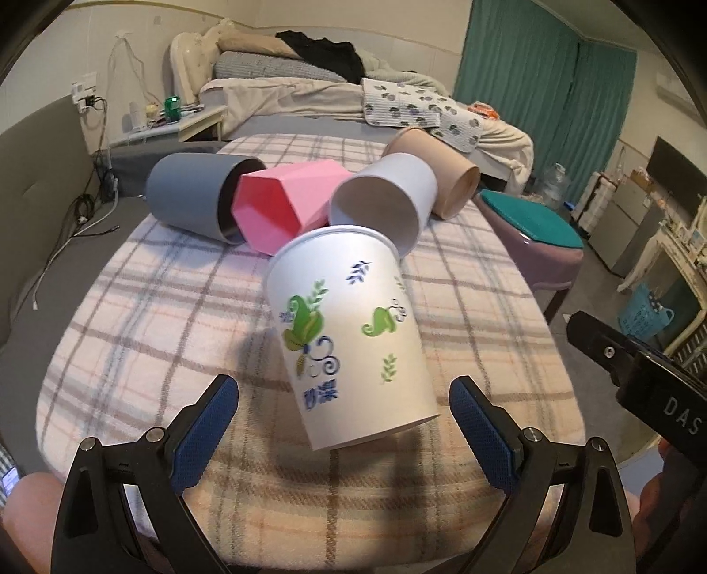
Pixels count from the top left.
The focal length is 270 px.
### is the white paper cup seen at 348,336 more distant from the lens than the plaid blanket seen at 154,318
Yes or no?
no

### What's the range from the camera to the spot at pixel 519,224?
42.4 centimeters

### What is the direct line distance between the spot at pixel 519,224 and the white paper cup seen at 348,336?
49.9 centimeters

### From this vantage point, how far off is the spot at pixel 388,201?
17.8 centimeters

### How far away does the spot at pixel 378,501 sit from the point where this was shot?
9.9 centimeters

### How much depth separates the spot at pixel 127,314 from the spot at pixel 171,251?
4.7 centimeters

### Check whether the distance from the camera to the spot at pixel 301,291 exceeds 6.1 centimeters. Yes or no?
yes

